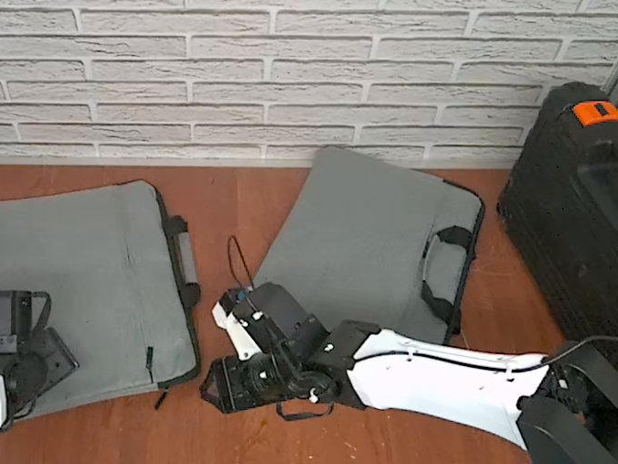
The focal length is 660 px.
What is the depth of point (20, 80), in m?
1.14
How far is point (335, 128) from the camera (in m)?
1.22
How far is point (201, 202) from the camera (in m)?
1.18
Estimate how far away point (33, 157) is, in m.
1.26
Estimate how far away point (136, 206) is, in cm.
112.8
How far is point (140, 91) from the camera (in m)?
1.16
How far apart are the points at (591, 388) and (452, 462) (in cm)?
43.9
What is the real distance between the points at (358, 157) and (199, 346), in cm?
50.1
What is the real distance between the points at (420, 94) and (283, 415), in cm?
65.9
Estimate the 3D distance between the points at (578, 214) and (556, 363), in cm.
48.6
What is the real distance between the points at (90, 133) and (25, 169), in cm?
14.5
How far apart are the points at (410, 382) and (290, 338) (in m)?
0.15
